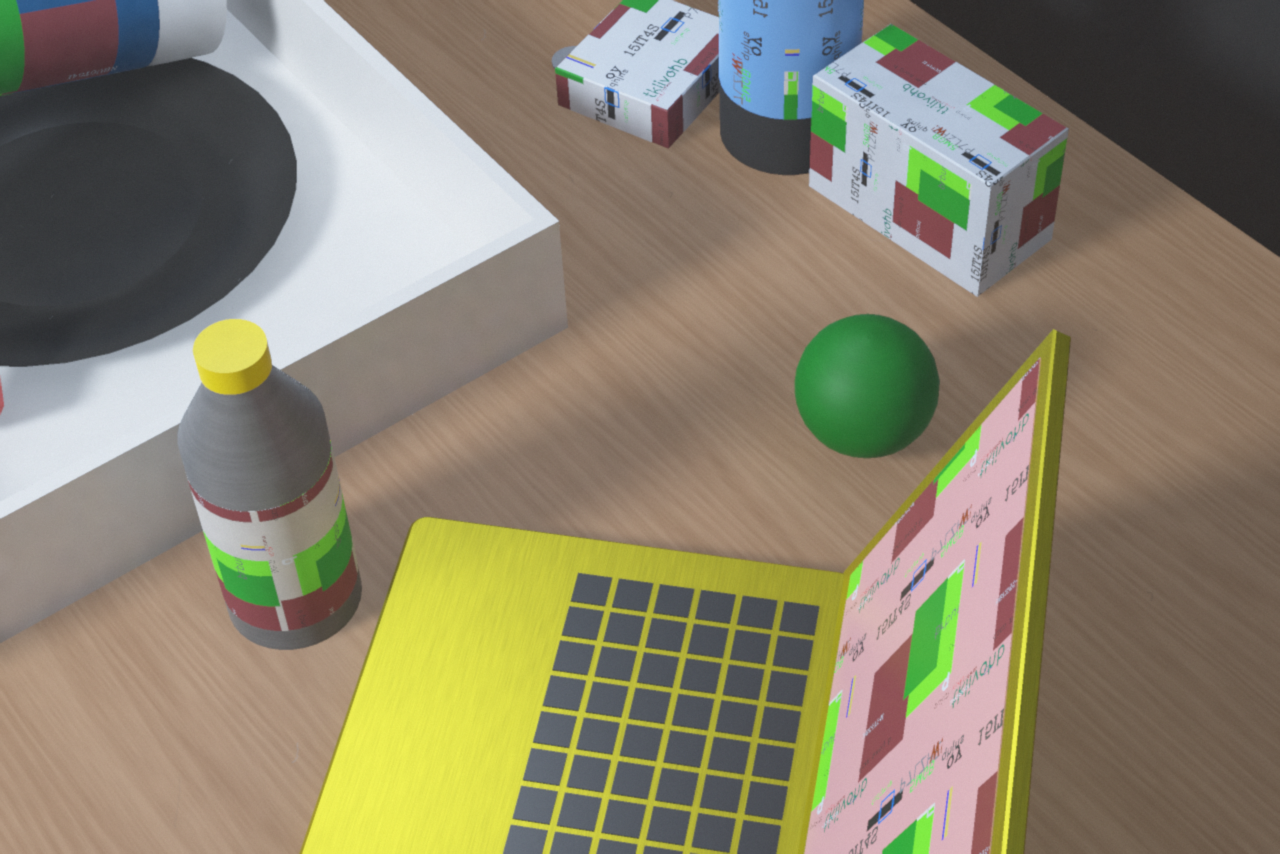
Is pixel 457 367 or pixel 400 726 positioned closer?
pixel 400 726

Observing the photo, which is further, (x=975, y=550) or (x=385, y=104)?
(x=385, y=104)

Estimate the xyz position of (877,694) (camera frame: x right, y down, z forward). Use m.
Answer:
(0.095, 0.108, 0.864)

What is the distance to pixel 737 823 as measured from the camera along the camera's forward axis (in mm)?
893

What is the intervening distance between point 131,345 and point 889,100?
401 mm

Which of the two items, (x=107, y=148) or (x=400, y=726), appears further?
(x=107, y=148)

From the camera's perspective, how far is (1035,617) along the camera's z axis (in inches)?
29.43

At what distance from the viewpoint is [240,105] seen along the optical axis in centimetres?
119.8

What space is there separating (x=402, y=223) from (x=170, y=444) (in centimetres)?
23.1

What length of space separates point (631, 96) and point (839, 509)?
28.8 centimetres

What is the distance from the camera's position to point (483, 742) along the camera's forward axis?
0.923 m

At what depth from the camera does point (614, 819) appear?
2.938 ft

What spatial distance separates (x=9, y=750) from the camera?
0.943 meters

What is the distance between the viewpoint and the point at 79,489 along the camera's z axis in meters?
0.952

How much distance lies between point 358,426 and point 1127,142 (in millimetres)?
594

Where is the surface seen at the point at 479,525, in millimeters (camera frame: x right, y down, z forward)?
(-75, 46, 1002)

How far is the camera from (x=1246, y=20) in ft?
4.081
